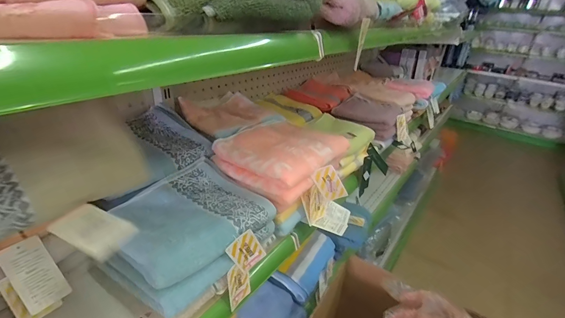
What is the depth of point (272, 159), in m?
0.49
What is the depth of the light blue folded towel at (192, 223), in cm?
39.1
